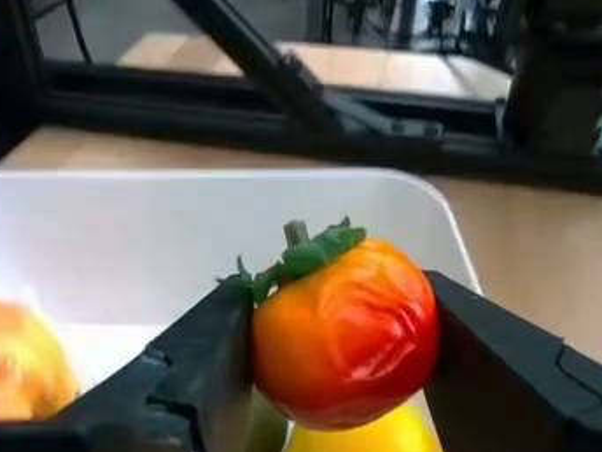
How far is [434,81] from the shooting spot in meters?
0.503

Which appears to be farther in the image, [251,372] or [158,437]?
[251,372]

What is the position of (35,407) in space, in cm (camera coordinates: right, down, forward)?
(-6.1, 4.2, 13.0)

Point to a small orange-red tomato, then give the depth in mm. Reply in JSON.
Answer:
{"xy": [343, 326], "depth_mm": 89}

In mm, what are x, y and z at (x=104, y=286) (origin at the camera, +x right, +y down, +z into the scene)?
(-90, 27, 257)

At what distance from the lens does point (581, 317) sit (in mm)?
281

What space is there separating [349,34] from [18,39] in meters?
2.151

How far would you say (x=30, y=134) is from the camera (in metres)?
0.388

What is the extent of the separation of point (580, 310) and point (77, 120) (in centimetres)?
33.3

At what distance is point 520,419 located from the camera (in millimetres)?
70

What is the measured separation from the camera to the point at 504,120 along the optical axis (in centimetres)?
37.2

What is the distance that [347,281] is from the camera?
94 mm

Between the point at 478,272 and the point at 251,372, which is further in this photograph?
the point at 478,272

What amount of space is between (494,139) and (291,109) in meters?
0.133

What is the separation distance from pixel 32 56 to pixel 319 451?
320mm

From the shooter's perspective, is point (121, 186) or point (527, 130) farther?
point (527, 130)

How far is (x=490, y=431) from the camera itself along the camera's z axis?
0.078m

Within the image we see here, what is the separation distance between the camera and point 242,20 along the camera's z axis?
35.5 cm
